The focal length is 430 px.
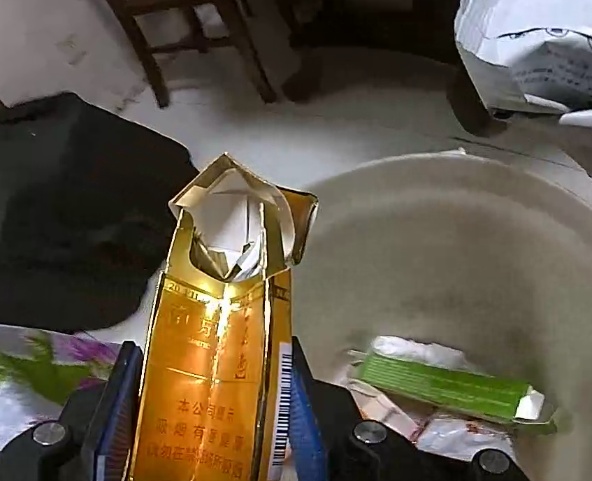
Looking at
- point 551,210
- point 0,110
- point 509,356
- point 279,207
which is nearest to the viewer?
point 279,207

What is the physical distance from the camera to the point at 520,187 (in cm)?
18.4

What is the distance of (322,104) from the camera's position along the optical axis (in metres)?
1.168

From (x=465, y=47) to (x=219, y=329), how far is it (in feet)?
0.305

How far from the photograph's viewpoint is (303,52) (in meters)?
1.062

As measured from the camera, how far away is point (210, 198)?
4.93 inches

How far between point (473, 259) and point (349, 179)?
3.66 inches

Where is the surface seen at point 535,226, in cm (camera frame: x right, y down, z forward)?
(12.1, -0.7, 19.1)

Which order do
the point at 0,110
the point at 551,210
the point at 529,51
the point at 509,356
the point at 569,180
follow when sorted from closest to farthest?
the point at 529,51
the point at 551,210
the point at 509,356
the point at 569,180
the point at 0,110

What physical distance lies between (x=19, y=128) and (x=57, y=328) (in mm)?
592

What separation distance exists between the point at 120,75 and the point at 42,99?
0.434 meters

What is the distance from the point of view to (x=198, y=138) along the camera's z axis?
3.991 feet

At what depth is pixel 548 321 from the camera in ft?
0.727

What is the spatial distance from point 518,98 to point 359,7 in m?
1.162

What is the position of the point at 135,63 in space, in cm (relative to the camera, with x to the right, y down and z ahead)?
(-59.1, -68.7, 145.9)

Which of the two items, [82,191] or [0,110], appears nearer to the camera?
[82,191]

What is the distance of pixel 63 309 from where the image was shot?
843mm

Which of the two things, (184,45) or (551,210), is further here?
(184,45)

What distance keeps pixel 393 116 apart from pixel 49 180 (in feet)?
2.840

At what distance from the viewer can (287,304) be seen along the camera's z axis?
110 mm

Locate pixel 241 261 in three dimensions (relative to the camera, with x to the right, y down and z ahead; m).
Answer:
(-0.015, 0.006, 0.118)

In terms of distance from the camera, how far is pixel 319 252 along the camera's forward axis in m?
0.232

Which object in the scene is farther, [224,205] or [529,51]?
[224,205]
